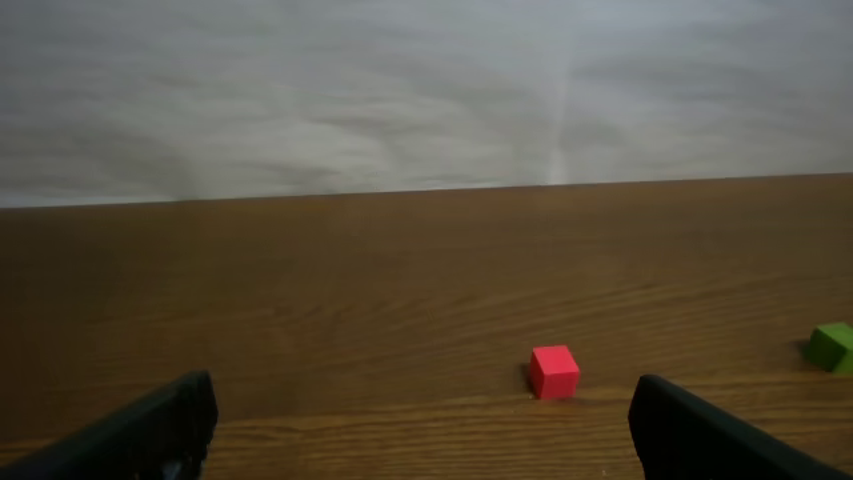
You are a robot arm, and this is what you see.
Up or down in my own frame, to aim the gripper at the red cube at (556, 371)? Down.
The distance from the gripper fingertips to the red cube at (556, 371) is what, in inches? 9.1 inches.
